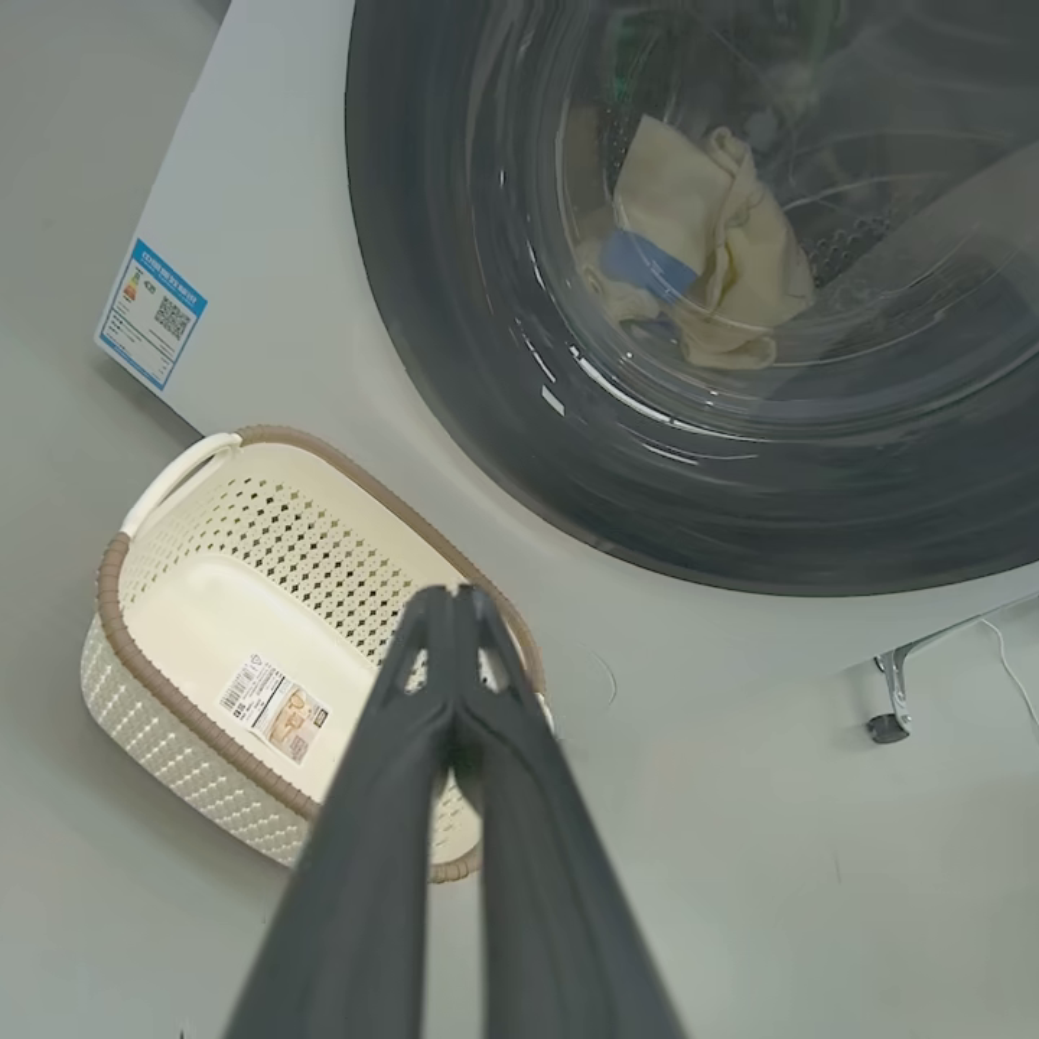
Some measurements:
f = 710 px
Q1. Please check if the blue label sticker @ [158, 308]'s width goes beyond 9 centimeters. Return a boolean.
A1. false

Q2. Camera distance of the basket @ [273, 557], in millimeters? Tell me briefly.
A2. The depth of the basket @ [273, 557] is 578 millimeters.

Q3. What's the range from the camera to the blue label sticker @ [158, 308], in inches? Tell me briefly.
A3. Along the camera's viewing axis, the blue label sticker @ [158, 308] is 21.2 inches out.

